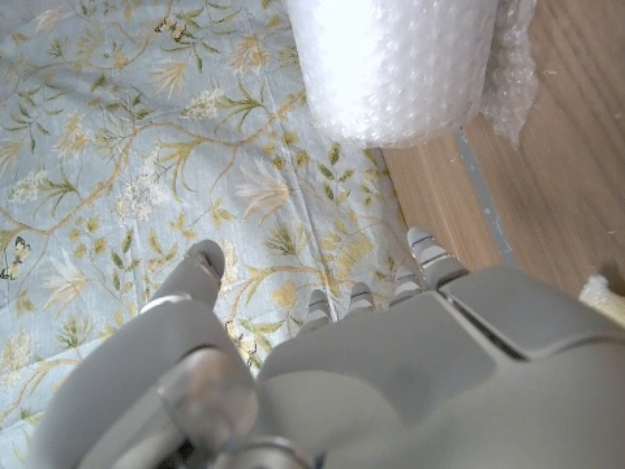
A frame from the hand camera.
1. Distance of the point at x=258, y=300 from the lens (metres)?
~0.467 m
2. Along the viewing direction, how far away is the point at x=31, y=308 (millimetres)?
~560 mm
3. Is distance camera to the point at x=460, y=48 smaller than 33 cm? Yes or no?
yes
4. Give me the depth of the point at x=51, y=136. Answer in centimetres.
~66.8 cm
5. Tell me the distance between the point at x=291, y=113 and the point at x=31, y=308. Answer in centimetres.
~61.2 cm
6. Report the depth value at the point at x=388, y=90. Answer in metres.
~0.178 m
